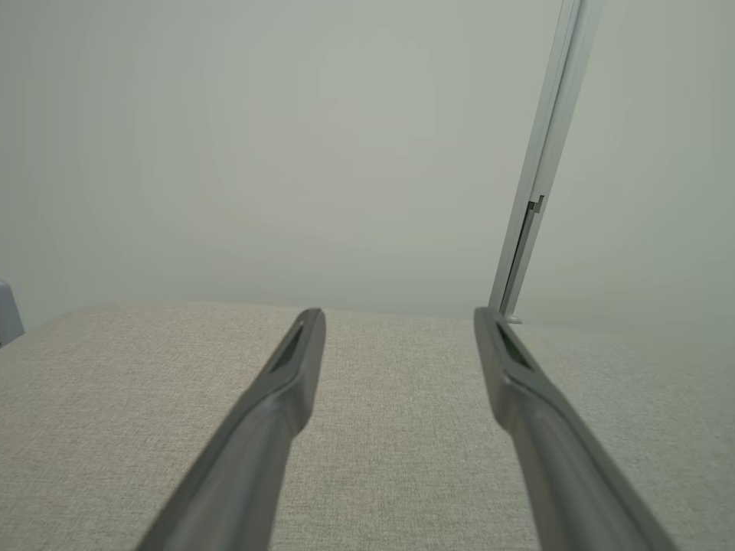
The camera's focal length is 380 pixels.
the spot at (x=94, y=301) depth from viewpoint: 756 millimeters
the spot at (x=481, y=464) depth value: 262 millimeters
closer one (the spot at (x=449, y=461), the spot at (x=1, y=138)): The spot at (x=449, y=461)
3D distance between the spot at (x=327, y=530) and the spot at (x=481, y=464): 112 millimeters
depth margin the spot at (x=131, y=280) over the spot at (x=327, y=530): 524 millimeters
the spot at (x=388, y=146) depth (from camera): 653 millimeters
